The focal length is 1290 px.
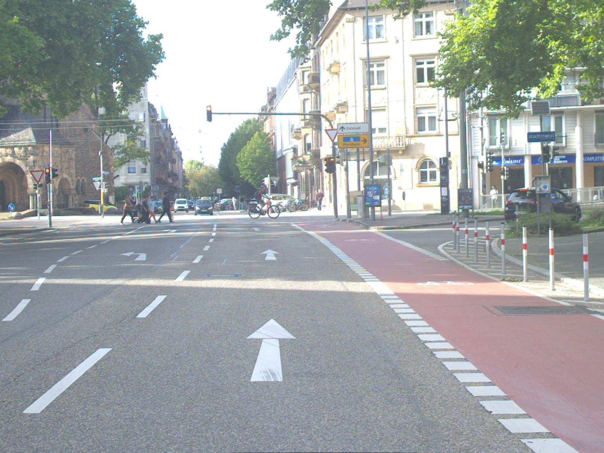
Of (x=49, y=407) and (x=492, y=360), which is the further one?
(x=492, y=360)

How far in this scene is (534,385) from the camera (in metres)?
10.1

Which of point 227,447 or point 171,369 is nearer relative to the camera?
point 227,447

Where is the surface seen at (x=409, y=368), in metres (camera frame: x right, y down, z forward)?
(0.90, 1.19, 10.94)

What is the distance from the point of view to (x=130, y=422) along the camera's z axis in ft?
27.6

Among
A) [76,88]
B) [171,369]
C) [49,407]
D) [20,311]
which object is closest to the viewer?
[49,407]

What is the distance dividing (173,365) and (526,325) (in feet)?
15.9

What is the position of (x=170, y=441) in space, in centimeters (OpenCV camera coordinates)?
(-79, 129, 780)

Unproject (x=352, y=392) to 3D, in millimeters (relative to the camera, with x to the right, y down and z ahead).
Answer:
(380, 1250, 9805)

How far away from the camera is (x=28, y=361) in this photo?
1141cm

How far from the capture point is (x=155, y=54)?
65.0 metres

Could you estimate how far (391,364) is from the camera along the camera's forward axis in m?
11.4

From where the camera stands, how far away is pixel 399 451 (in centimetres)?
758

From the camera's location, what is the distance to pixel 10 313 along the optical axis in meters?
16.0

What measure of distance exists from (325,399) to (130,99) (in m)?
59.2

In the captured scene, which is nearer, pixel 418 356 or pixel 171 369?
pixel 171 369

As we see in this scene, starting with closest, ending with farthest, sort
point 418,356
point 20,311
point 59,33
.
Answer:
point 418,356 < point 20,311 < point 59,33

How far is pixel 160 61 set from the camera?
2553 inches

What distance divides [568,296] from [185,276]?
7156 mm

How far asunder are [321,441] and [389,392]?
1.95 metres

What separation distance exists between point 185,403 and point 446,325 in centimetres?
590

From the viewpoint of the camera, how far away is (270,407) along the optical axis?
9.10 metres

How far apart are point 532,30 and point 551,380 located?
19.0 m
